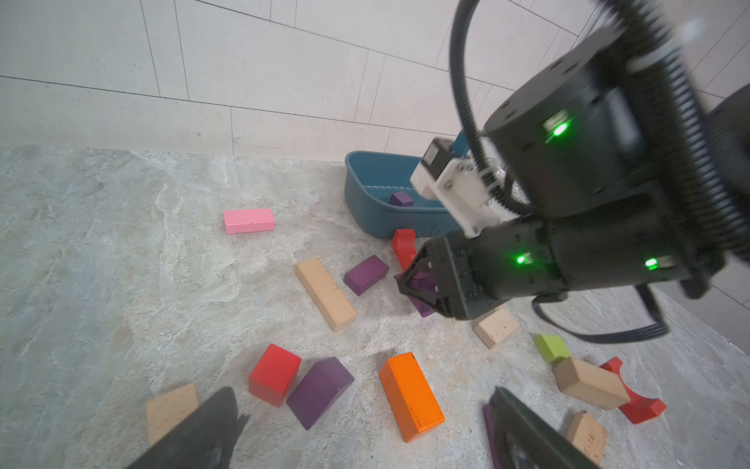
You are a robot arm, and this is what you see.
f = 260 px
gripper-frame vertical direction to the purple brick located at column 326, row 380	Down.
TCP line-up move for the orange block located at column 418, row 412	Right: 42 mm / down: 128 mm.
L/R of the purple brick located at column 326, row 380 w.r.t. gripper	Left.
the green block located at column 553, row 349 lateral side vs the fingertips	Right.
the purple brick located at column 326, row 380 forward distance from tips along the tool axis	80 mm.
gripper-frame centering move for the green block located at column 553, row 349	Right: 226 mm / down: 166 mm.
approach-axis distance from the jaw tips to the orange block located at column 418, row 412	70 mm.
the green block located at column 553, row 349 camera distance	318 mm.
